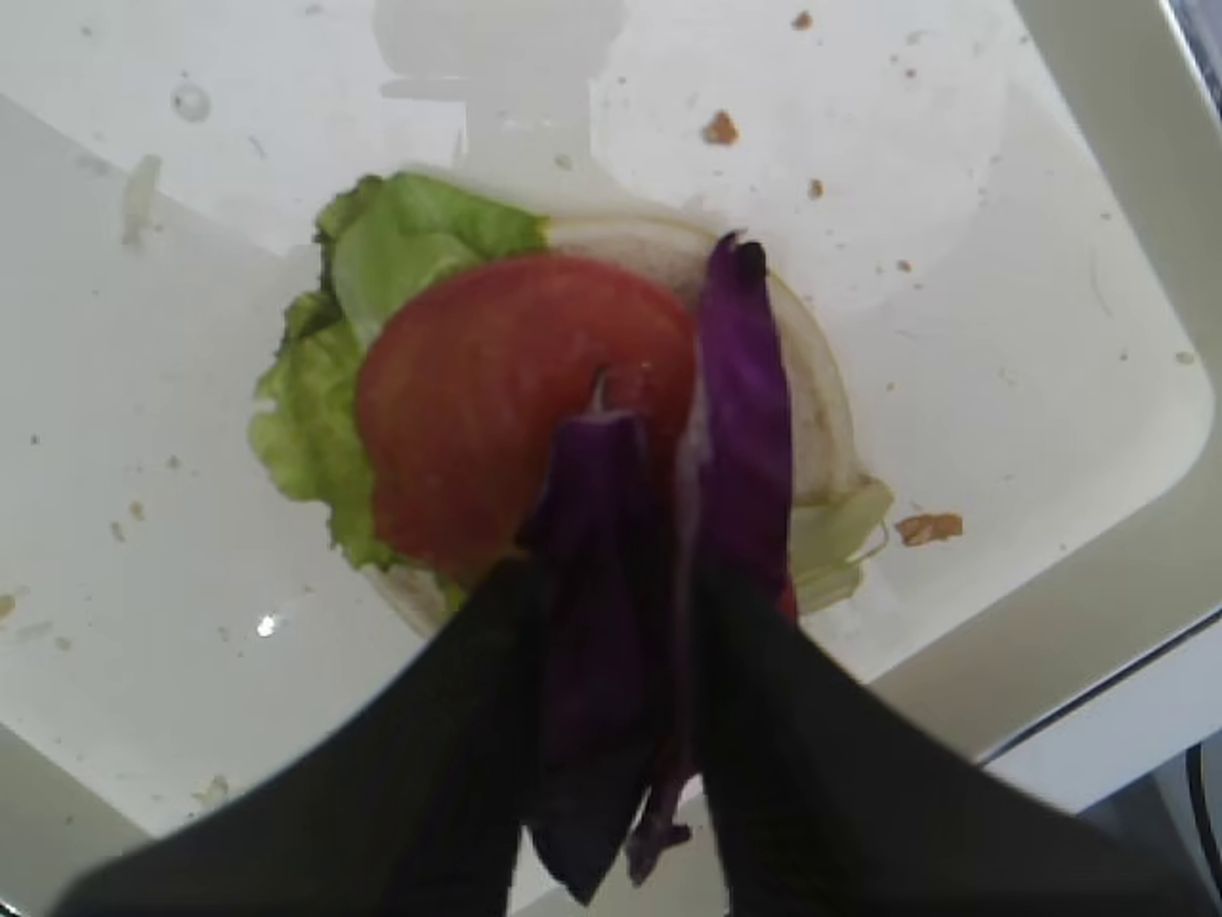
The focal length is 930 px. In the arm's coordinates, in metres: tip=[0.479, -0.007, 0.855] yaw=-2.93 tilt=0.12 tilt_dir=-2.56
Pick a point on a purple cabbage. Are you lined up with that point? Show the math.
Purple cabbage: pixel (661, 554)
Going straight down, the gripper lands at: (614, 602)
Error right in the image: about 0.007 m
Error up in the image: about 0.005 m
Image right, in the arm's axes = (cos(yaw), sin(yaw)) = (cos(-2.93), sin(-2.93)) = (-0.978, -0.210)
Image up, in the arm's axes = (-sin(yaw), cos(yaw)) = (0.210, -0.978)
Move = error right * image right + error up * image up = 0.007 * (-0.978, -0.210) + 0.005 * (0.210, -0.978) = (-0.006, -0.006) m
Target = tip + move = (0.479, -0.007) + (-0.006, -0.006) = (0.473, -0.013) m
Distance to move = sqrt((-0.006)^2 + (-0.006)^2) = 0.008 m
Lined up (within 0.02 m)? 0.008 < 0.02, so yes
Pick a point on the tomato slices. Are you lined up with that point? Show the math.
Tomato slices: pixel (506, 409)
Going straight down, the gripper lands at: (614, 602)
Error right in the image: about -0.014 m
Error up in the image: about 0.022 m
Image right, in the arm's axes = (cos(yaw), sin(yaw)) = (cos(-2.93), sin(-2.93)) = (-0.978, -0.210)
Image up, in the arm's axes = (-sin(yaw), cos(yaw)) = (0.210, -0.978)
Move = error right * image right + error up * image up = -0.014 * (-0.978, -0.210) + 0.022 * (0.210, -0.978) = (0.018, -0.019) m
Target = tip + move = (0.479, -0.007) + (0.018, -0.019) = (0.497, -0.026) m
Distance to move = sqrt(0.018^2 + (-0.019)^2) = 0.026 m
Lined up (within 0.02 m)? 0.026 >= 0.02, so no
